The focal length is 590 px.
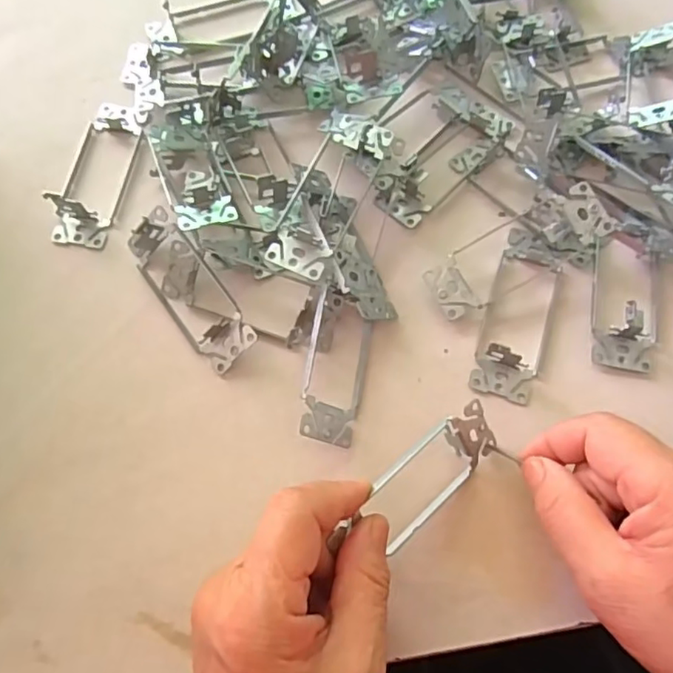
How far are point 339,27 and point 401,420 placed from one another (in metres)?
0.265

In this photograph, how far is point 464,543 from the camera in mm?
299

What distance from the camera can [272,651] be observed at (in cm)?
21.1

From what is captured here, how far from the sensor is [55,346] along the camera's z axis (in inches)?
13.21

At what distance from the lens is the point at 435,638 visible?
283 mm

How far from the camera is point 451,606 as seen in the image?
28.8 centimetres

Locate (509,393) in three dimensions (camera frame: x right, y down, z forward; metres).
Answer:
(0.095, 0.031, 0.321)

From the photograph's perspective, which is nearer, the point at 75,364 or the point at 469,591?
the point at 469,591

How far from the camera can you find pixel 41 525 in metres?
0.302

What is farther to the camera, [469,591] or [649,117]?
[649,117]

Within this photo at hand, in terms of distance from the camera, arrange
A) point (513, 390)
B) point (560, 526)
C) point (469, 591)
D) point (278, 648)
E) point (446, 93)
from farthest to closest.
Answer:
point (446, 93), point (513, 390), point (469, 591), point (560, 526), point (278, 648)

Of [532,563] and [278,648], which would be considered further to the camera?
[532,563]

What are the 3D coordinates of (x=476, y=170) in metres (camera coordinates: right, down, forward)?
(0.088, -0.105, 0.369)

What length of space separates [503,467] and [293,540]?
0.433ft

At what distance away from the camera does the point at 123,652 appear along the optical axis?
281 mm

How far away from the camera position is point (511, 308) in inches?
13.31

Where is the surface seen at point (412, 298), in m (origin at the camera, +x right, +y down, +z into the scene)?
(0.044, -0.022, 0.342)

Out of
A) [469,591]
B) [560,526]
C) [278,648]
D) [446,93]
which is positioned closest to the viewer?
[278,648]

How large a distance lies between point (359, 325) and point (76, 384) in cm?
16.3

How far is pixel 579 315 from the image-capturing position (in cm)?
33.6

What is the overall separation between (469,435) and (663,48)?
0.972 feet

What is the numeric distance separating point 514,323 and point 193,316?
0.186 metres
